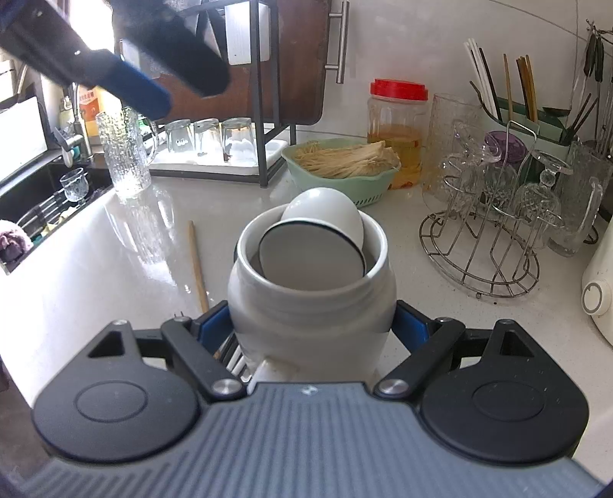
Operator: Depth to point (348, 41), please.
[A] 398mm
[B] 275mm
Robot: [A]
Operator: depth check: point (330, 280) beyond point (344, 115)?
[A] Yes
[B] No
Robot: [B]
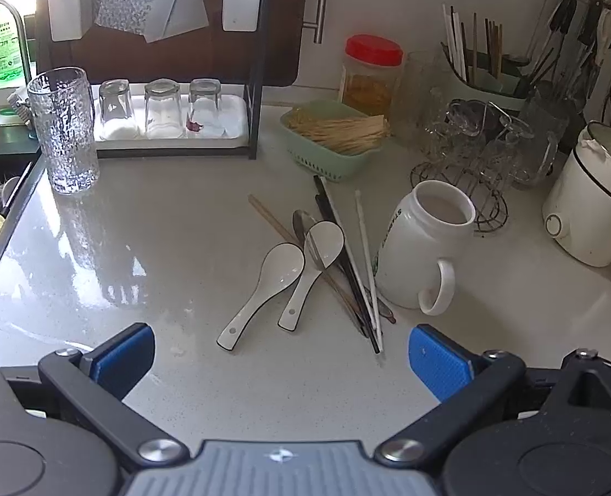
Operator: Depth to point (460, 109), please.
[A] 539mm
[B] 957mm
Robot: [A]
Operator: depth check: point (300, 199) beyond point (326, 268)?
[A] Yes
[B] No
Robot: [A]
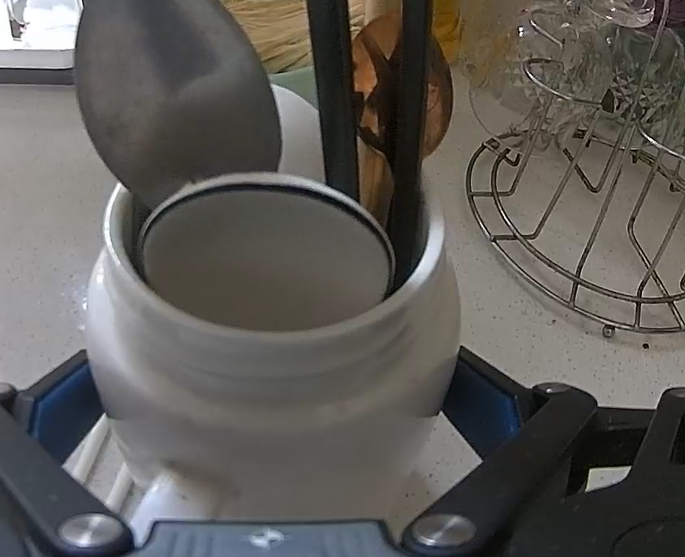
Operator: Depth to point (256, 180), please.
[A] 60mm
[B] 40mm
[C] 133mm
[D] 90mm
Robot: [D]
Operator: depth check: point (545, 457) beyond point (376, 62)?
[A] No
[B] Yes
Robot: [A]
